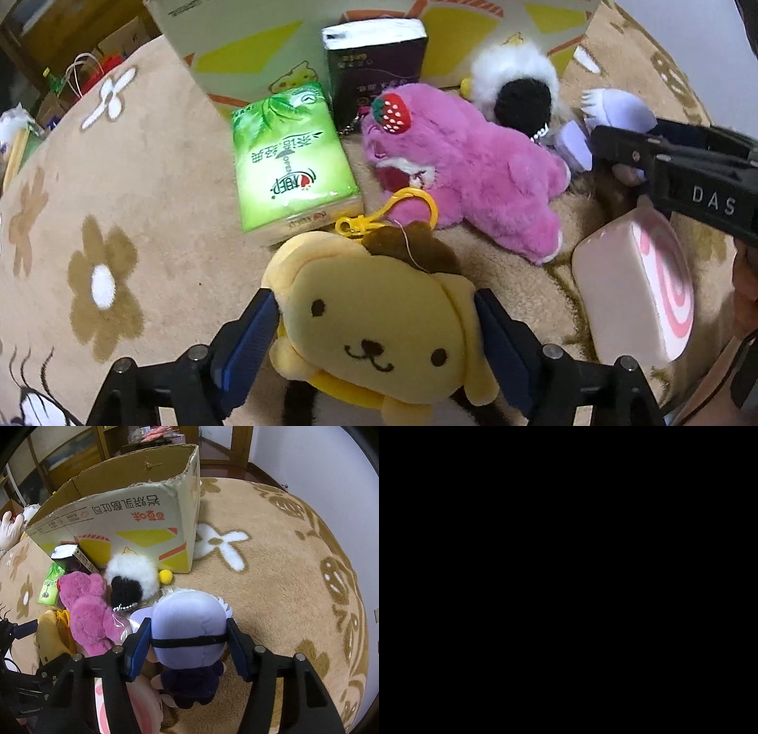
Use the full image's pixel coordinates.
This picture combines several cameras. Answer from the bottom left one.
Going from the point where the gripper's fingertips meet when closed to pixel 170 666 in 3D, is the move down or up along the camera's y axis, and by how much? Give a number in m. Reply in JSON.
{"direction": "down", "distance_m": 0.023}

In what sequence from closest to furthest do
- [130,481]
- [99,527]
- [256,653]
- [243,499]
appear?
[256,653], [99,527], [130,481], [243,499]

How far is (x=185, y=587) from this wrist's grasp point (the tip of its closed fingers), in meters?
0.045

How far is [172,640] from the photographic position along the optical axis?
3.55 inches

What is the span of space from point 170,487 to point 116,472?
0.189 metres

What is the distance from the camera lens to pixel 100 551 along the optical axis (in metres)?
0.139

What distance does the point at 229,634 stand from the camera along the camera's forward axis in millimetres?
93

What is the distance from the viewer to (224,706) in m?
0.104

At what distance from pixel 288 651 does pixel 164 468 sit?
11.40 inches

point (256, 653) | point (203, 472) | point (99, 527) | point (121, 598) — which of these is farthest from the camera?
point (203, 472)

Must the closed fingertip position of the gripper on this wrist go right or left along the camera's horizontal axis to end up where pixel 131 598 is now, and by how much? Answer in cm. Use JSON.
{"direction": "left", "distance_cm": 5.8}

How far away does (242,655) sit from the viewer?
0.226 feet

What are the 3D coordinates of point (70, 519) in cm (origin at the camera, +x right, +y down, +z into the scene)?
(-10.8, -5.8, 9.1)

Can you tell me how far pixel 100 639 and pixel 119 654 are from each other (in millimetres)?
76

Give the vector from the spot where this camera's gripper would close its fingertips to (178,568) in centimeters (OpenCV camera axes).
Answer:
(-1.2, -5.2, 2.8)

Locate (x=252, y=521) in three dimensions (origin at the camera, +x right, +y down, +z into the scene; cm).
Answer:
(9.9, -9.6, 19.9)

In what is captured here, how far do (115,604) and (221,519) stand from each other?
0.183m

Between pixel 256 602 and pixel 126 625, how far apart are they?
5.39 inches

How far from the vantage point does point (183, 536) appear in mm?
114

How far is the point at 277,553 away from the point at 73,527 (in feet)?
0.803

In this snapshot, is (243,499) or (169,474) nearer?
(169,474)

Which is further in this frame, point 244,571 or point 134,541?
point 244,571

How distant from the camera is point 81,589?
0.129 meters

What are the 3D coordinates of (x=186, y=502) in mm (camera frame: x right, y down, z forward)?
(-2, -59, 96)

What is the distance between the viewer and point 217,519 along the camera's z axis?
0.205m

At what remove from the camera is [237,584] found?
15.8 cm

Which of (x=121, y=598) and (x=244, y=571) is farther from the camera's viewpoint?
(x=244, y=571)
